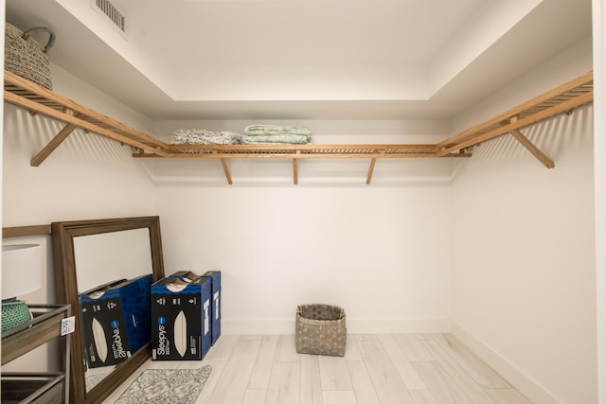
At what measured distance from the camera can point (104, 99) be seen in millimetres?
2004

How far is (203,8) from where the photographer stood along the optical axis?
1.56m

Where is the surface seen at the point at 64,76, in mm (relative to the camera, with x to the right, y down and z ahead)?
(-1430, -756, 1687)

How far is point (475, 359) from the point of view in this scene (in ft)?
7.00

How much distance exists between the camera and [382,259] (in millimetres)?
2605

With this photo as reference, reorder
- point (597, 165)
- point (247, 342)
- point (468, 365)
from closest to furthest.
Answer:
1. point (597, 165)
2. point (468, 365)
3. point (247, 342)

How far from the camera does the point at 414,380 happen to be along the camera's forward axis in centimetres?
190

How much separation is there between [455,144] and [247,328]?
7.74ft

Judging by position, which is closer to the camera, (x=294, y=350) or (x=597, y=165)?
(x=597, y=165)

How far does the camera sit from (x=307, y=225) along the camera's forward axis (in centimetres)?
261

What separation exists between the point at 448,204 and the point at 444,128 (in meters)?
0.71

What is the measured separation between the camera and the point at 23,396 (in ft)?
3.85

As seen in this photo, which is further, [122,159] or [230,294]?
[230,294]

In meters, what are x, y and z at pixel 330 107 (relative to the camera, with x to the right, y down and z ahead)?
(0.23, -0.77, 2.29)

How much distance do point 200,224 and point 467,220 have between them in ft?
7.68

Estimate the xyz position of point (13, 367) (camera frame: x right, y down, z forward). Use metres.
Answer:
(-1.38, 0.79, 1.34)

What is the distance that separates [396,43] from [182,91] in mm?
1609

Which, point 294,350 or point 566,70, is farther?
point 294,350

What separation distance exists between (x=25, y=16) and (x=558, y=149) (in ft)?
8.83

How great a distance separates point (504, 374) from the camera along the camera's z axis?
1.90 metres

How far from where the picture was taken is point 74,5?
124cm

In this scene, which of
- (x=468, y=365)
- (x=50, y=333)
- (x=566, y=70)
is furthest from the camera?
(x=468, y=365)

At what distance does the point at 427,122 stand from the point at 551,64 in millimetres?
1061
